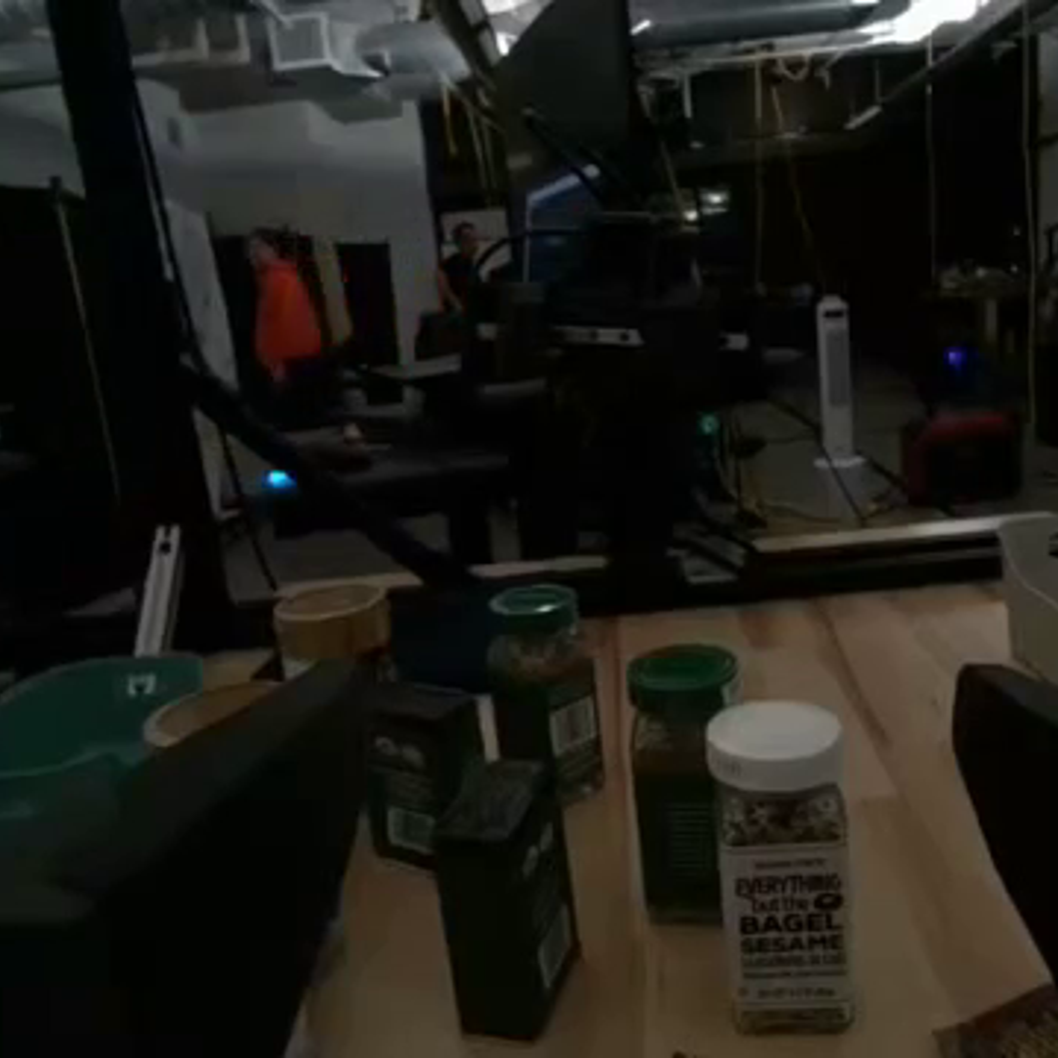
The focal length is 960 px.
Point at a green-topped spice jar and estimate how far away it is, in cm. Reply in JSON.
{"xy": [680, 677], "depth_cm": 36.8}
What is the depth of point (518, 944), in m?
0.33
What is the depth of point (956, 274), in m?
4.35
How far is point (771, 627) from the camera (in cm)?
70.7
